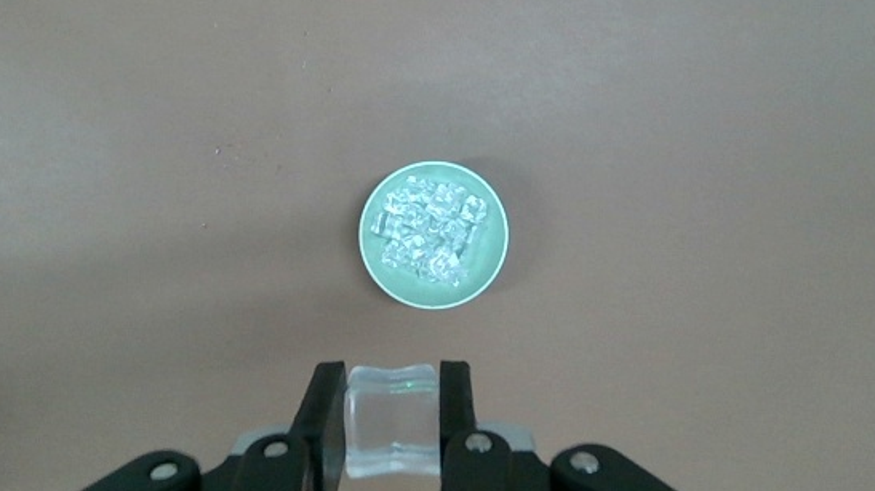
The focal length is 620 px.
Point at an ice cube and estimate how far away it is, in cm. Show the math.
Pixel: (391, 421)
Edges: (390, 368), (394, 473)
Size in the image = √((394 - 390)² + (473 - 368)²) = 105 px
True size ≈ 2.7 cm
Distance = focal length × true size / size in the image = 620 × 2.7 / 105 = 15.9 cm
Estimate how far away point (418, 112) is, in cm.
60.5
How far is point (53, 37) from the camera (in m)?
0.60
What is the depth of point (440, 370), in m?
0.15
